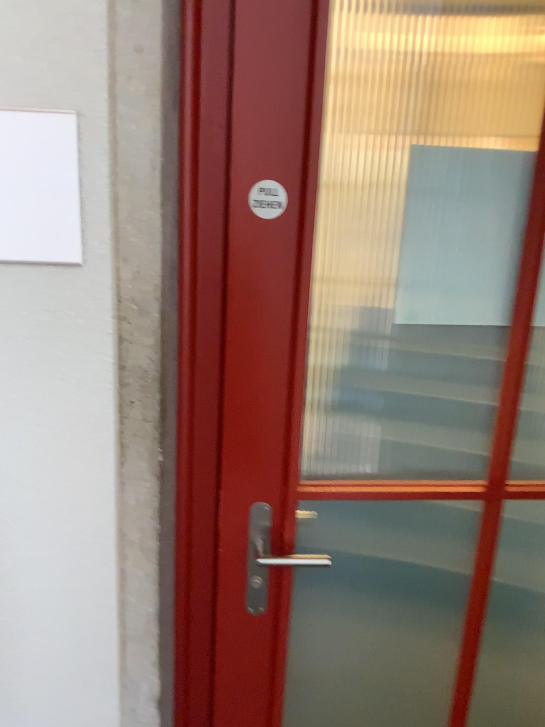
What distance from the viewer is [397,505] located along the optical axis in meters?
1.10

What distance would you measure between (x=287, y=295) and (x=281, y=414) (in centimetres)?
21

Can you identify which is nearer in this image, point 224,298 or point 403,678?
point 224,298

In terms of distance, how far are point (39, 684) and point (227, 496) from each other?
18.7 inches

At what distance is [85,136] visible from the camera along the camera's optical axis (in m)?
0.86

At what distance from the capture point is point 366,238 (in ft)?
3.40

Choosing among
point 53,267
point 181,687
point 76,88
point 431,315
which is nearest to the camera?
point 76,88

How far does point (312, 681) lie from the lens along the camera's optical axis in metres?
1.19

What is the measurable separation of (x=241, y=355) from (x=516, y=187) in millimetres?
542

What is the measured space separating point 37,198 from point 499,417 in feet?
2.79

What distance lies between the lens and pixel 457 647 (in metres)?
1.20

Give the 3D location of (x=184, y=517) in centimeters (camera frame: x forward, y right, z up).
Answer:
(110, -16, -29)

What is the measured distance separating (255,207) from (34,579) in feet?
2.39

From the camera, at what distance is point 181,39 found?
2.83ft

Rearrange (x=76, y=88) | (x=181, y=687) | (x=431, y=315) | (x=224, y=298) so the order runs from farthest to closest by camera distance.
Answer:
(x=181, y=687)
(x=431, y=315)
(x=224, y=298)
(x=76, y=88)

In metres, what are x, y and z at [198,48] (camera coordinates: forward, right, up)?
(0.92, -0.11, 0.47)

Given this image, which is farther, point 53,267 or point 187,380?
point 187,380

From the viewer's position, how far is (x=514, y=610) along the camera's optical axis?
1154 millimetres

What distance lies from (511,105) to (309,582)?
911mm

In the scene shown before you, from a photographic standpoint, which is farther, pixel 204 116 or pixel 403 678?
pixel 403 678

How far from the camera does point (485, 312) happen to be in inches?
42.7

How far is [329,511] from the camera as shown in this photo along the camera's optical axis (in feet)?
3.62

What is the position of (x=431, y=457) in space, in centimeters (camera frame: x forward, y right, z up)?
(113, 30, -19)
